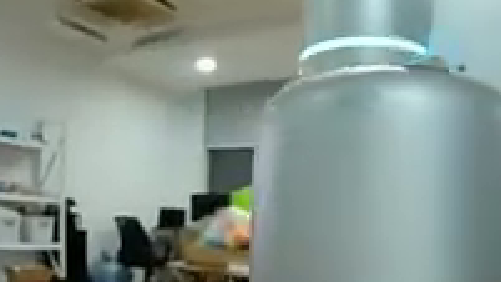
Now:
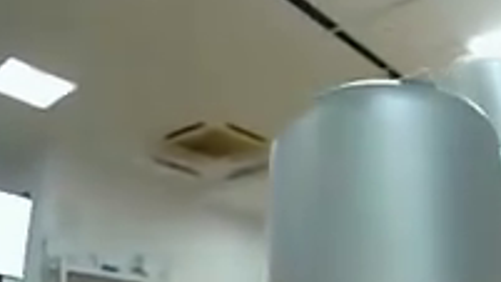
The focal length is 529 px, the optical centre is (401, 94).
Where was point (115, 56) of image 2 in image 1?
out of view
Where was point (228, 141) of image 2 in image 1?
[137, 5]
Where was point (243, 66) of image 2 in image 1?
out of view
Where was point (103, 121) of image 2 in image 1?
out of view
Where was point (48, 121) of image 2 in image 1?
out of view
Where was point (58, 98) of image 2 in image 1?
out of view
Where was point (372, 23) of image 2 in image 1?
out of view
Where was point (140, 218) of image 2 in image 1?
[44, 83]
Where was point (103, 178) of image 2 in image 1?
[10, 40]
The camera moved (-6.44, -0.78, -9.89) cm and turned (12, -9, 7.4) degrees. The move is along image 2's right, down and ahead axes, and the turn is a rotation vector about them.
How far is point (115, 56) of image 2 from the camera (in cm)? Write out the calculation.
Same point in image 1: out of view, so can't triangulate
Depth by eye ≈ 303.4 cm
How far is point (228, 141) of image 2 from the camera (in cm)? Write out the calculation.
Same point in image 1: (137, 5)
Lens distortion: too large to triangulate
Depth by eye ≈ 433.9 cm
